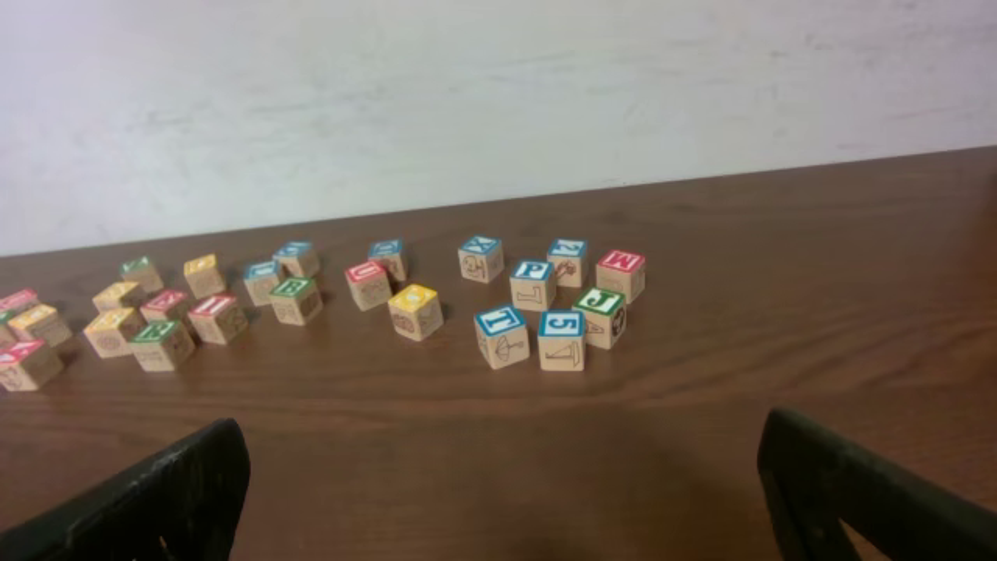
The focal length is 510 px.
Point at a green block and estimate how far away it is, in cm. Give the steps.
Position in the image: (600, 301)
Endpoints: (580, 296), (620, 306)
Size in pixels = sqrt((620 - 580)^2 + (306 - 296)^2) = 41 px
True size: about 2.9 cm
Depth = focal length * true size / size in pixels = 510 * 2.9 / 41 = 36.1 cm
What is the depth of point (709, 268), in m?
0.43
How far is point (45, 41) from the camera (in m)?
0.54
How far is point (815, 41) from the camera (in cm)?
52.9
